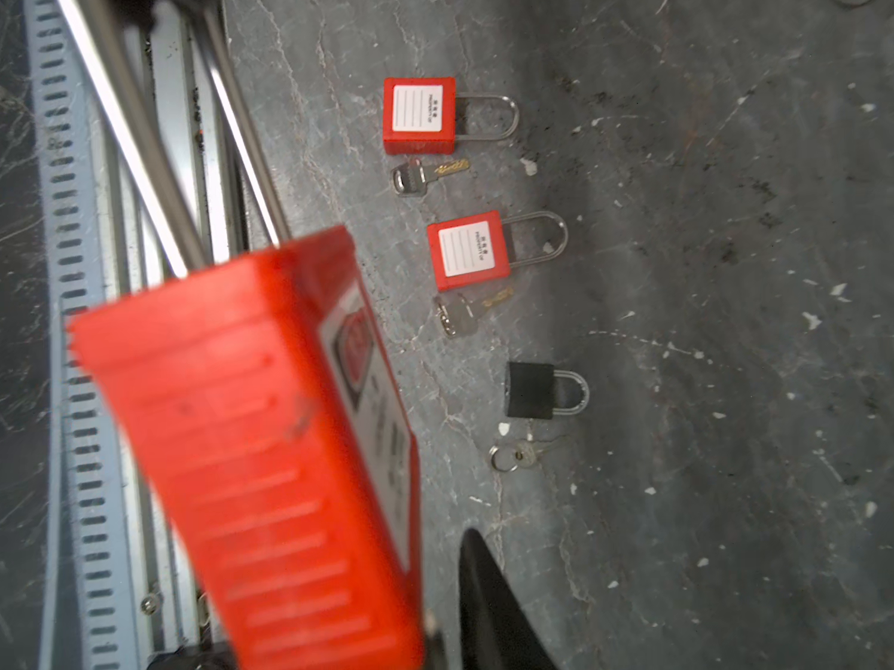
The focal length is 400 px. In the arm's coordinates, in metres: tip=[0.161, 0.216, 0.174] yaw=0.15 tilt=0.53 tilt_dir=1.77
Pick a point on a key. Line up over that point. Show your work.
Key: at (411, 179)
Spot straight below the gripper: (414, 417)
Offset right in the image ≈ -0.001 m
Offset up in the image ≈ 0.146 m
Image right, in the arm's axes = (cos(yaw), sin(yaw)) = (cos(0.15), sin(0.15)) = (0.989, 0.149)
Image up, in the arm's axes = (-sin(yaw), cos(yaw)) = (-0.149, 0.989)
Move = offset right · image right + offset up · image up = -0.001 · (0.989, 0.149) + 0.146 · (-0.149, 0.989) = (-0.023, 0.144) m
New position = tip + move = (0.161, 0.216) + (-0.023, 0.144) = (0.138, 0.360) m
Length of the move = √((-0.023)² + 0.144²) = 0.146 m
Lined up before moving (within 0.02 m)? 0.146 ≥ 0.02, so no
